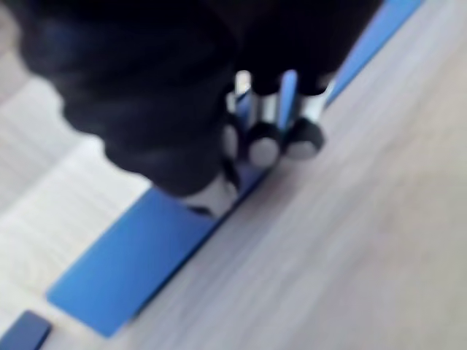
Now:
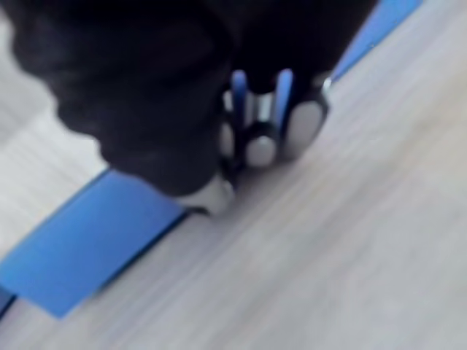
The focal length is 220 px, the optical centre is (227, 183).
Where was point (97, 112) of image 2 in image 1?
on the gripper
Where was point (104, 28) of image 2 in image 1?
on the gripper
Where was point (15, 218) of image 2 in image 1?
[44, 254]
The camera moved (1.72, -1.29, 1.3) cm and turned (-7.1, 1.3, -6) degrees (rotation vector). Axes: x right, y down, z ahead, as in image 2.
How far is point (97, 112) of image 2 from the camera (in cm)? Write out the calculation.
In image 1: it moves with the camera, so can't triangulate
Depth by eye ≈ 5.5 cm
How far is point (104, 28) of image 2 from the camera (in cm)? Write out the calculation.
In image 1: it moves with the camera, so can't triangulate
Depth by eye ≈ 4.0 cm
